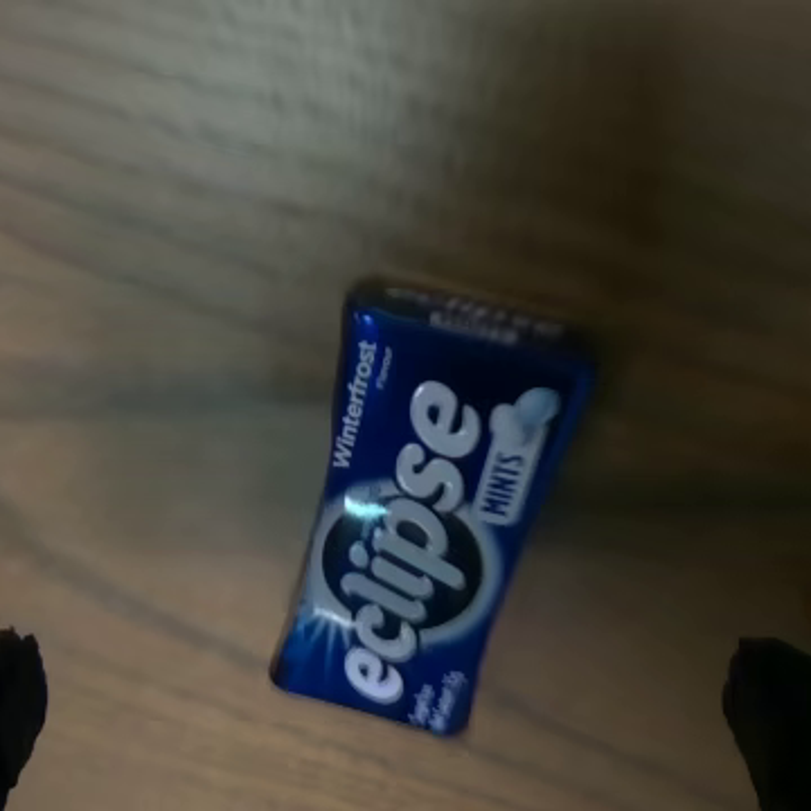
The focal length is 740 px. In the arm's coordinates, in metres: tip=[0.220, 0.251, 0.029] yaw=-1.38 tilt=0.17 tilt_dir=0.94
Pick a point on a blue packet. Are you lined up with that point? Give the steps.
Blue packet: at (465, 375)
Spot straight below the gripper: (419, 520)
Offset right in the image ≈ 0.007 m
Offset up in the image ≈ 0.027 m
Image right, in the arm's axes = (cos(yaw), sin(yaw)) = (cos(-1.38), sin(-1.38)) = (0.190, -0.982)
Image up, in the arm's axes = (-sin(yaw), cos(yaw)) = (0.982, 0.190)
Move = offset right × image right + offset up × image up = 0.007 × (0.190, -0.982) + 0.027 × (0.982, 0.190) = (0.028, -0.002) m
Target = tip + move = (0.220, 0.251) + (0.028, -0.002) = (0.248, 0.249) m
Distance to move = √(0.028² + (-0.002)²) = 0.028 m
Lined up (within 0.02 m)? 0.028 ≥ 0.02, so no
